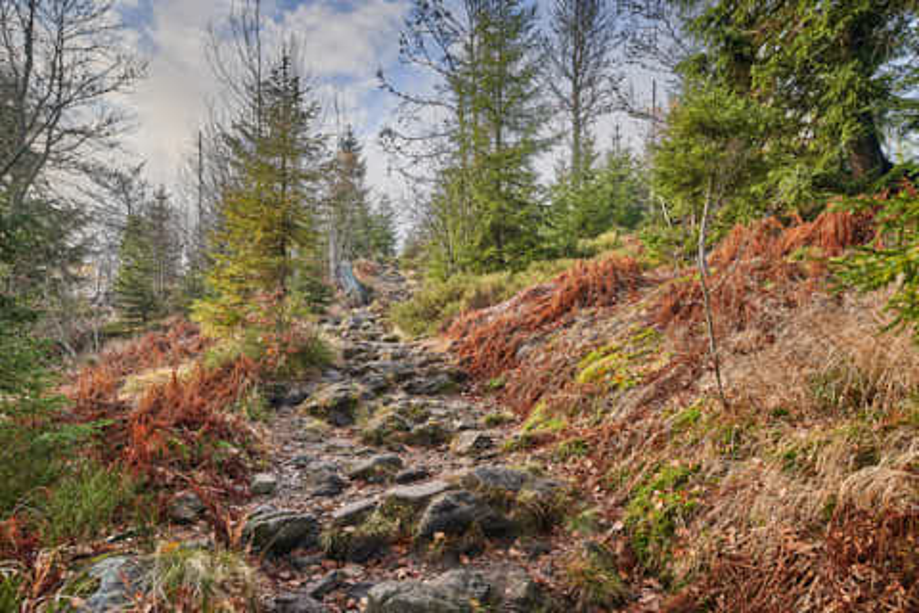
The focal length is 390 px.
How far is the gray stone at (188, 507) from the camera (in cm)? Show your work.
Endpoints: (167, 508), (205, 508)
Real size: about 26.8 cm
Size in pixels = 205 - 167 = 38 px
Distance = focal length * real size / size in pixels = 390 * 26.8 / 38 = 275.1 cm
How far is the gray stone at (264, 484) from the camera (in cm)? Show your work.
Endpoints: (249, 484), (277, 484)
Real size: about 24.1 cm
Size in pixels = 277 - 249 = 28 px
Distance = focal length * real size / size in pixels = 390 * 24.1 / 28 = 335.7 cm
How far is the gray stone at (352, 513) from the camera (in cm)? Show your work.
Endpoints: (332, 521), (378, 503)
Real size: about 36.1 cm
Size in pixels = sqrt((378 - 332)^2 + (521 - 503)^2) = 49 px
Distance = focal length * real size / size in pixels = 390 * 36.1 / 49 = 287.3 cm
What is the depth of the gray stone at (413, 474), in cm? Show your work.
Endpoints: (393, 478), (429, 472)
Real size: about 33.3 cm
Size in pixels = sqrt((429 - 393)^2 + (478 - 472)^2) = 36 px
Distance = focal length * real size / size in pixels = 390 * 33.3 / 36 = 360.7 cm
